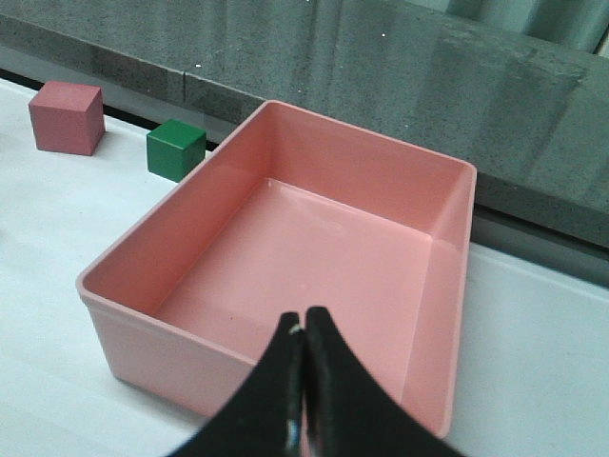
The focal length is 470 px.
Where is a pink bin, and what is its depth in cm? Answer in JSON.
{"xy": [311, 209], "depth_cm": 54.7}
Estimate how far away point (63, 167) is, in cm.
53.2
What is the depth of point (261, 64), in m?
0.612
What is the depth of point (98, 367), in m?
0.358
